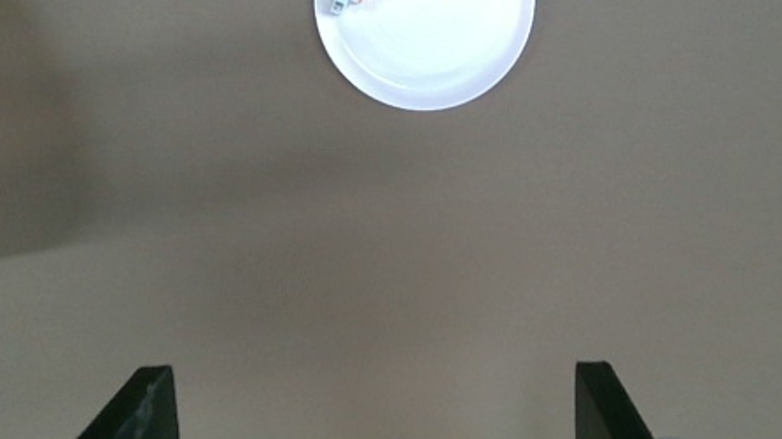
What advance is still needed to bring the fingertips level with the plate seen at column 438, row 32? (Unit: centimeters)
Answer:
43.6 cm
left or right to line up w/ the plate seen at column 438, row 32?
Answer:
right
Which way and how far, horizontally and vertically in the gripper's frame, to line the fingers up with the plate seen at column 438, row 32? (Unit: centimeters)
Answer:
right: 3.0 cm; up: 9.5 cm
